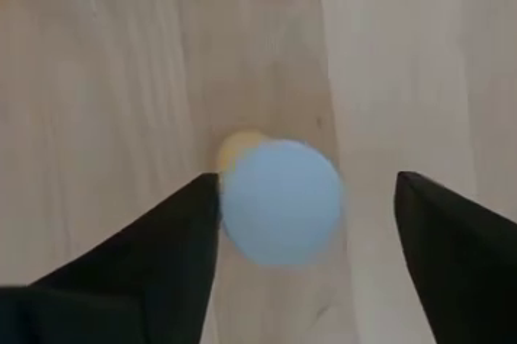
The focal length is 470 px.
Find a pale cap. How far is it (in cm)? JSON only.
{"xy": [281, 202], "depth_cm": 9.8}
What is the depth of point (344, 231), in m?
0.160
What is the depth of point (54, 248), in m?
0.157
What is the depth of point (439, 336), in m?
0.086
